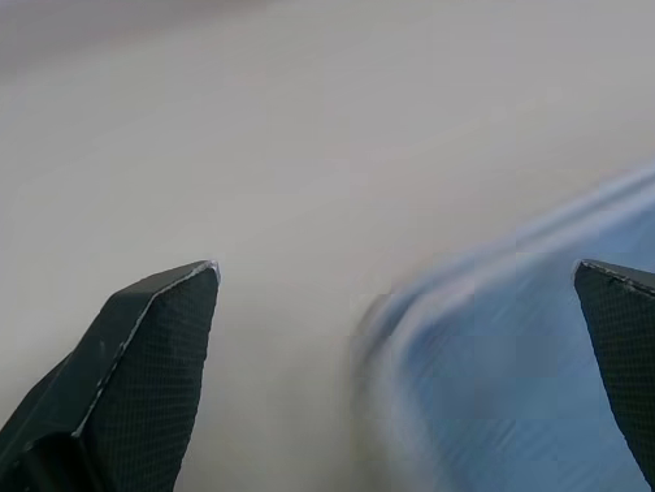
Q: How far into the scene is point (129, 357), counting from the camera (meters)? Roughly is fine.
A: about 0.07 m
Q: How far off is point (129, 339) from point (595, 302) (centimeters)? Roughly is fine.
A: about 8 cm
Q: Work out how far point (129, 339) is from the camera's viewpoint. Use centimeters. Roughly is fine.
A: about 7 cm
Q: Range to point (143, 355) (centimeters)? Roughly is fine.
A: about 7 cm
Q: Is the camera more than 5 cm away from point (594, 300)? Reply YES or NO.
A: YES
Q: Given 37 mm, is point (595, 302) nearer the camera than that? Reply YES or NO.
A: NO
